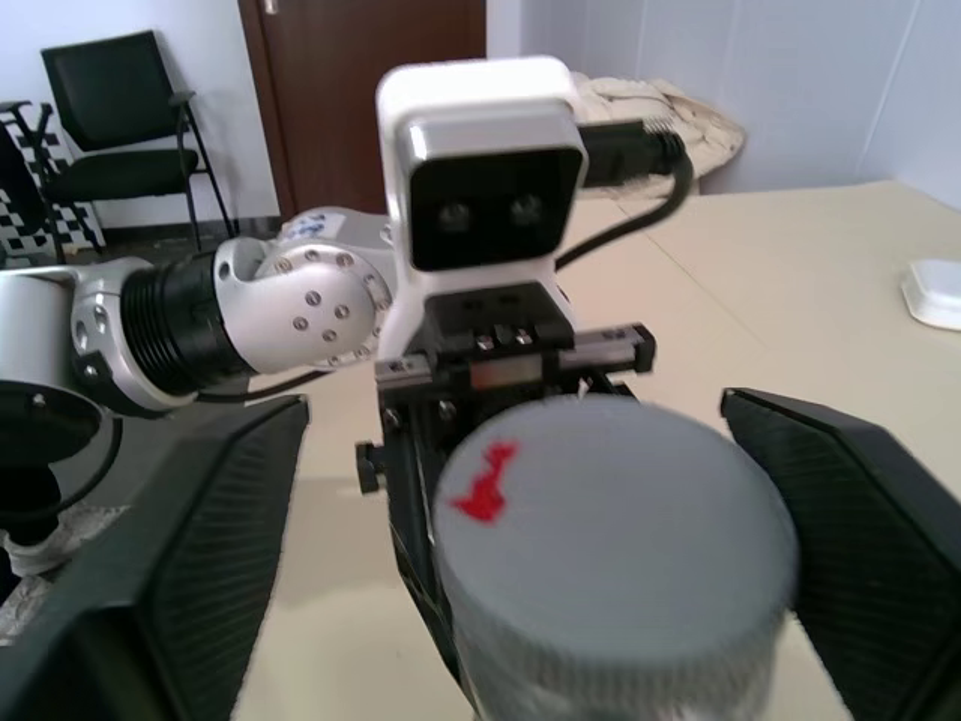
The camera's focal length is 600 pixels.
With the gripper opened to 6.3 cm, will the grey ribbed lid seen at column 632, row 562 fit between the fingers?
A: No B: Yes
B: Yes
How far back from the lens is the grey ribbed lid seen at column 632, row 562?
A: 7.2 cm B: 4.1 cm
A: 7.2 cm
